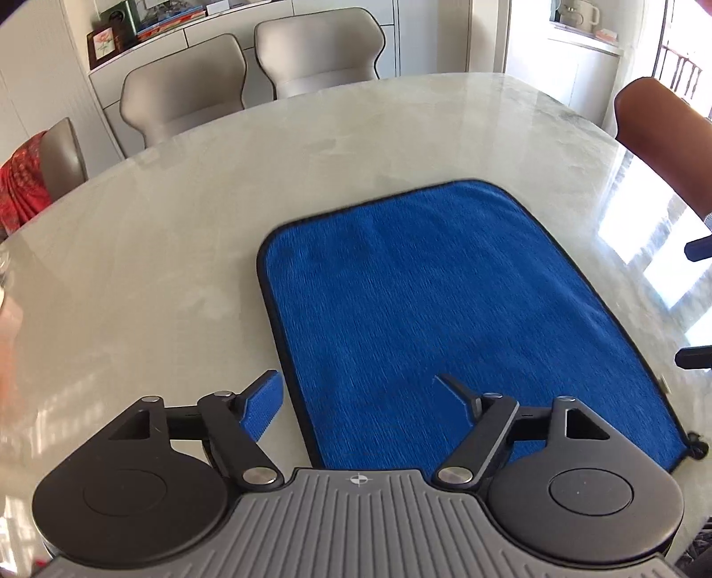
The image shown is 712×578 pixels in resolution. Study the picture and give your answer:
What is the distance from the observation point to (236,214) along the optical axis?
367 mm

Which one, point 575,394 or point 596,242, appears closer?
point 575,394

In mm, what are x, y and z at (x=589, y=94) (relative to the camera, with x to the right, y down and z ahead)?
(1533, -1366, 1531)

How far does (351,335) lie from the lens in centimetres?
25.7

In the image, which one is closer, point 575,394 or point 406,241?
point 575,394

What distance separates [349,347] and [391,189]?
0.674 feet

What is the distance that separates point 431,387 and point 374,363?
4.5cm

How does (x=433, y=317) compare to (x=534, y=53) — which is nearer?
(x=433, y=317)

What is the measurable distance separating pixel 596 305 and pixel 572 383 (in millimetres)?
92

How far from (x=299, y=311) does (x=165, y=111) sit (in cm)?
110.9

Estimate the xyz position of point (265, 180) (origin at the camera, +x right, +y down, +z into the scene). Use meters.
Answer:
(-0.124, -0.153, 0.403)

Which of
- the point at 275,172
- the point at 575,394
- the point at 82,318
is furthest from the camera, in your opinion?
the point at 275,172

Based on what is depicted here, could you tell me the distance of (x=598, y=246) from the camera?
30.4 cm

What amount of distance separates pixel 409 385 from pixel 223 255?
0.230m

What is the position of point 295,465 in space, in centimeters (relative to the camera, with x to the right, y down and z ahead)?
(-4.6, 11.6, 20.8)

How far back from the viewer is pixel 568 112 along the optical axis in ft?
1.747

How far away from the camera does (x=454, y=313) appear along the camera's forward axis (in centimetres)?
26.3

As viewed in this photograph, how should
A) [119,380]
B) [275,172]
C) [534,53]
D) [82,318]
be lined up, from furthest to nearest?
[534,53], [275,172], [82,318], [119,380]

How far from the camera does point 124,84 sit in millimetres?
760

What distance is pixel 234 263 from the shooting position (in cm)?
32.0

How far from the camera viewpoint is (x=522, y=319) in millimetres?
256

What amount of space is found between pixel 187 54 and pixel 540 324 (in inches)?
49.68

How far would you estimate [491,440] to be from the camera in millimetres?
72
